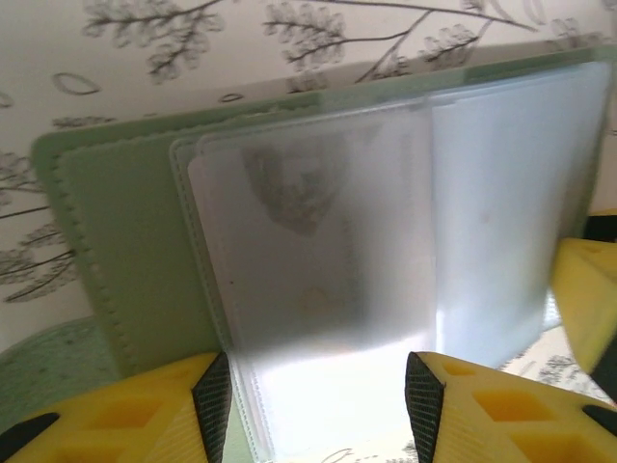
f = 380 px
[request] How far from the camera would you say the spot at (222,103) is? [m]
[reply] 0.08
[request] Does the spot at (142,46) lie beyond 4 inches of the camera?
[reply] nope
